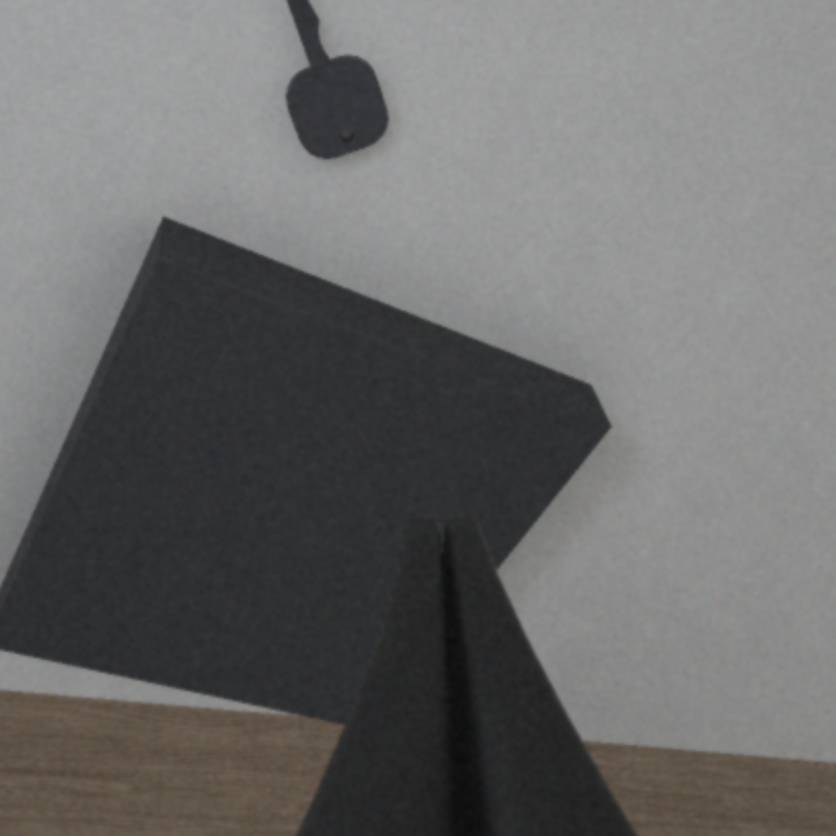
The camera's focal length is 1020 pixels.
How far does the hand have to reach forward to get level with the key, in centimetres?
Along the tool axis, the key sits beyond the tool tip by 17.6 cm.
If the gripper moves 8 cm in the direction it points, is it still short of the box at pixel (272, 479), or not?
yes
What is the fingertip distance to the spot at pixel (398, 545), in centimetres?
The straight-line distance between the gripper tips and the spot at pixel (398, 545) is 22.1 cm.
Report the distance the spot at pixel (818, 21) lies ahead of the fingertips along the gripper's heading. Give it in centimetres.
Along the tool axis, the spot at pixel (818, 21) sits beyond the tool tip by 19.7 cm.
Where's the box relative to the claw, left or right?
Measured against the claw, the box lies left.
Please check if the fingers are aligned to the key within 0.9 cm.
no
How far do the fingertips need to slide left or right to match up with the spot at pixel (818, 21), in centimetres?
The lateral offset of the spot at pixel (818, 21) from the gripper fingertips is 11.3 cm right.
